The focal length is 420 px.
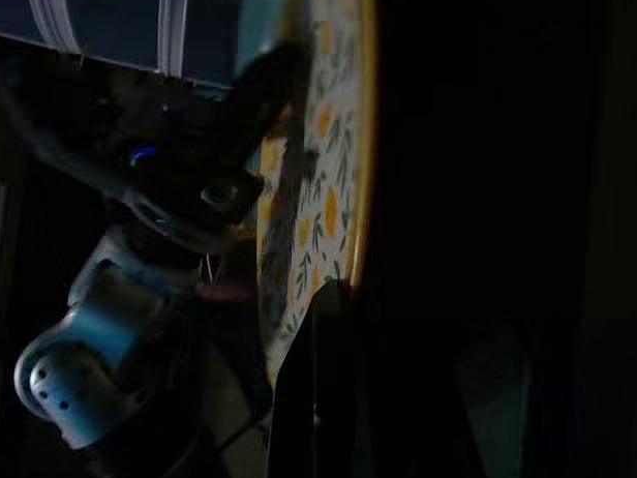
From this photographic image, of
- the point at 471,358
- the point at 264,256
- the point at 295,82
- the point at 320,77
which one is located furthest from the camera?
the point at 264,256

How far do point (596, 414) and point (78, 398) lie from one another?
0.799ft

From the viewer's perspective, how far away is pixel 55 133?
0.640 feet

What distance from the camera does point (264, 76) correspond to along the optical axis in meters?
0.204

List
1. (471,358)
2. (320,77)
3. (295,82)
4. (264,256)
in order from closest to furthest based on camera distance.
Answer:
(471,358), (320,77), (295,82), (264,256)

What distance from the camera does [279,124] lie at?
234mm

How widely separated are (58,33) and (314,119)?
336 mm

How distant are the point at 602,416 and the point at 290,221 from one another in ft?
0.483

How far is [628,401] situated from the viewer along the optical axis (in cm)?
8.9

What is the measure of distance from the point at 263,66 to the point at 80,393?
0.666 feet

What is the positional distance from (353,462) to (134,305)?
0.182m

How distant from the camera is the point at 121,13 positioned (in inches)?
14.84

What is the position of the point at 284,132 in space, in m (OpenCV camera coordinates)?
(-0.019, -0.058, 0.223)

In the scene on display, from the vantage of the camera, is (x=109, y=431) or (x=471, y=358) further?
(x=109, y=431)

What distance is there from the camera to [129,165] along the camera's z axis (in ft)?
0.679

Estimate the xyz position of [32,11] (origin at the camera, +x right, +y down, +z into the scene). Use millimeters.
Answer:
(-252, -200, 357)

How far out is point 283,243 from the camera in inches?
8.52

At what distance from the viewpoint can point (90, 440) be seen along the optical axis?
236mm

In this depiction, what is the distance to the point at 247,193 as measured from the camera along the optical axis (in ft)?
0.671

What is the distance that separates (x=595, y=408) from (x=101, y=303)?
0.707 feet

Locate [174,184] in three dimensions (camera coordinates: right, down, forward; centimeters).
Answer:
(-7.0, -2.7, 20.0)

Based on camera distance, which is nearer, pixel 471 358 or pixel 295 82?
pixel 471 358

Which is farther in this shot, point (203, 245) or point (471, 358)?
point (203, 245)
